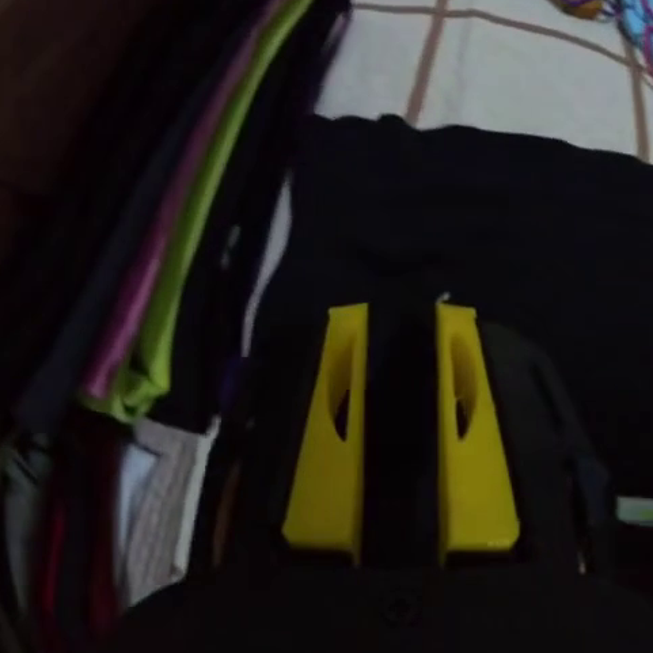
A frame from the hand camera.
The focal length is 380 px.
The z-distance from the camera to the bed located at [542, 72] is 276 mm.
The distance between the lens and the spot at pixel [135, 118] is 154 mm.
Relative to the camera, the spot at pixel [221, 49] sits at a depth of 176 mm.
